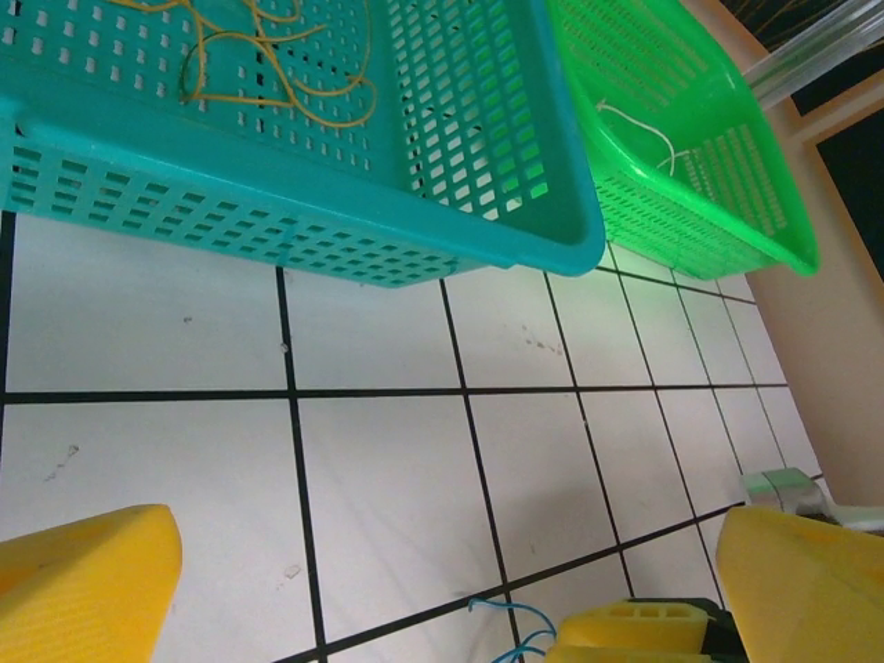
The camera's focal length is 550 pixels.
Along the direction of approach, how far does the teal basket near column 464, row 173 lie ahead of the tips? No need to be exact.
~240 mm
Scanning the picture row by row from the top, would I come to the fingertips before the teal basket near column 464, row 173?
no
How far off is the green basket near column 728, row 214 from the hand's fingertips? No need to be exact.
~359 mm
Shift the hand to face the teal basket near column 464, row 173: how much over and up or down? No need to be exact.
11 mm right; 18 mm up
